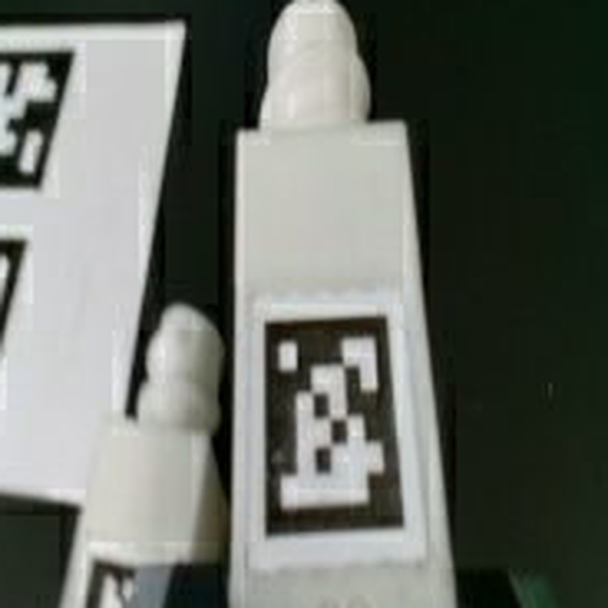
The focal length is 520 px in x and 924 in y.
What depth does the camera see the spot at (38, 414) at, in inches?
About 7.0 inches from the camera.

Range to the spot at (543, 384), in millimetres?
The depth is 169 millimetres.

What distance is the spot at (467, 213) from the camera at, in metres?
The depth is 0.193 metres.

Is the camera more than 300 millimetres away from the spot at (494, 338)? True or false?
false

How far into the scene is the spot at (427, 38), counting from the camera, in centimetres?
22.5 centimetres from the camera.

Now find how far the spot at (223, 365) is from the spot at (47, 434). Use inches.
roughly 2.3 inches

